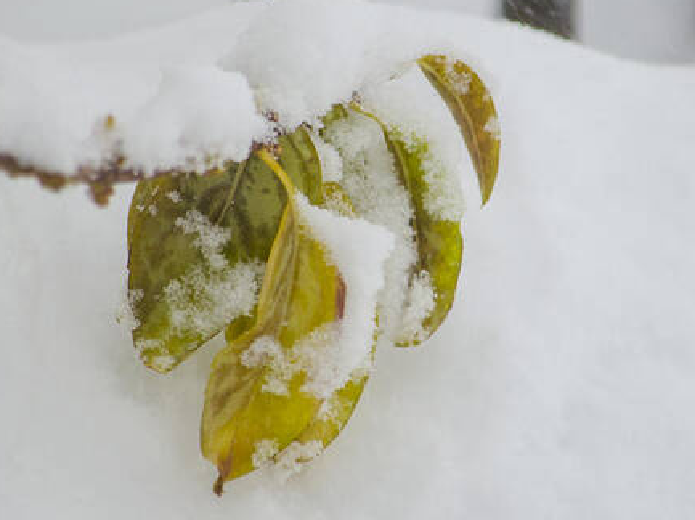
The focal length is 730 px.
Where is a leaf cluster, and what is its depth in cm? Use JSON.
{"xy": [288, 273], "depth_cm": 13.8}
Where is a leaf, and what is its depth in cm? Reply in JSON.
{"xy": [265, 353], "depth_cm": 13.9}
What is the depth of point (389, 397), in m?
0.158
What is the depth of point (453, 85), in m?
0.151
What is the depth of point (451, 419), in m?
0.154
